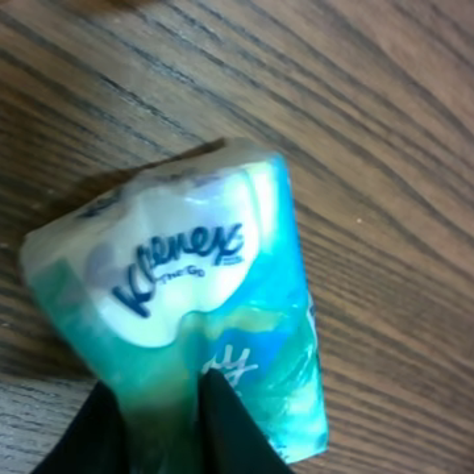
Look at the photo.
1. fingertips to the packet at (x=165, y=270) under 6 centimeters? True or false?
true
